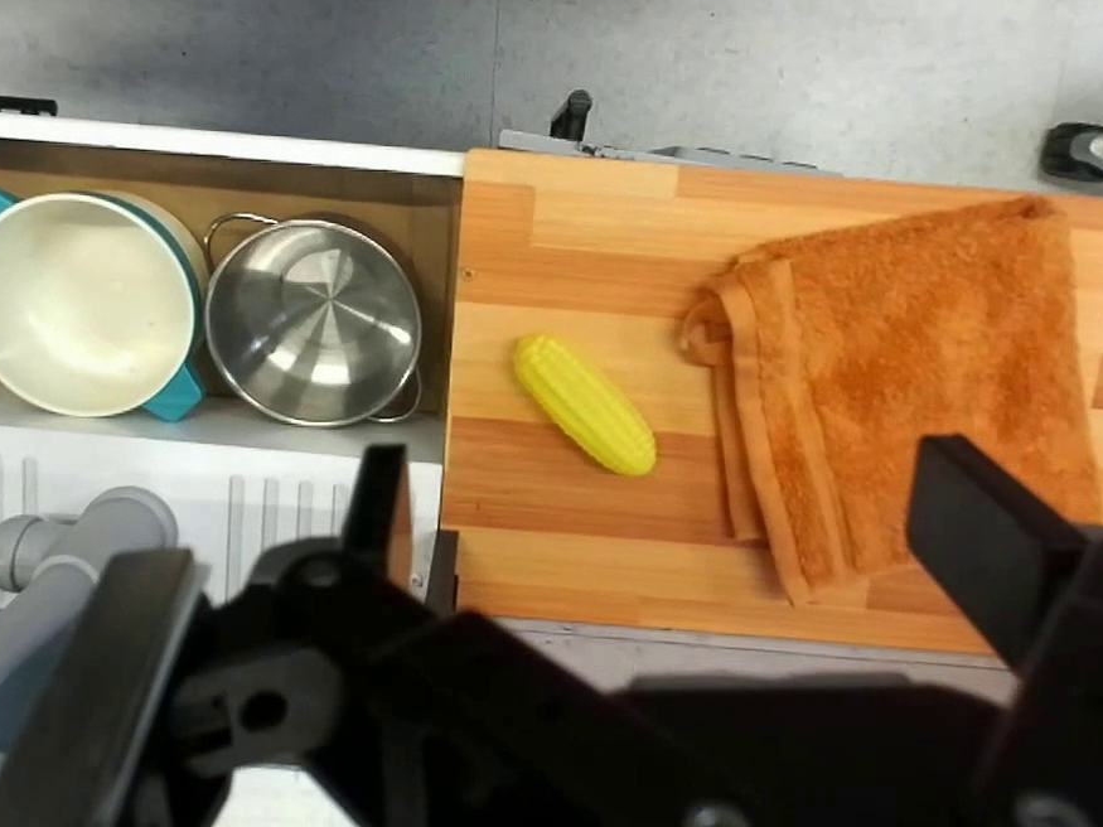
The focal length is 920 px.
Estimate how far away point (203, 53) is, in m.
1.004
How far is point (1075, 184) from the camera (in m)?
1.025
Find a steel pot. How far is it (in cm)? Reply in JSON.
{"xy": [314, 324], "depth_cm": 53.7}
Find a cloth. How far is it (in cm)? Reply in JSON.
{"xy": [930, 347], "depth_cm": 45.8}
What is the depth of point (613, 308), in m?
0.470
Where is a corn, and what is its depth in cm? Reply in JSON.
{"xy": [586, 406], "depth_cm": 45.5}
